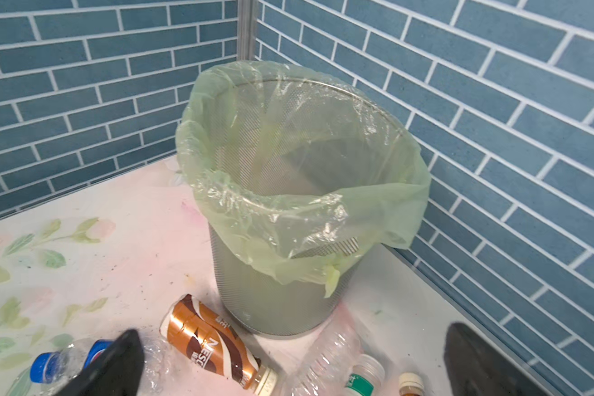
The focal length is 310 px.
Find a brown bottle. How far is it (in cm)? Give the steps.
Pixel: (196, 330)
Endpoints: (169, 309), (272, 391)
Apparent size = √((272 - 169)² + (391 - 309)²) = 132 px
Real size ≈ 16.5 cm
Depth = focal length × real size / apparent size = 310 × 16.5 / 132 = 38.8 cm
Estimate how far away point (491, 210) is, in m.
0.469
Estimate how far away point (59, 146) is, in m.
0.584
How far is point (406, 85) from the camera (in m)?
0.505
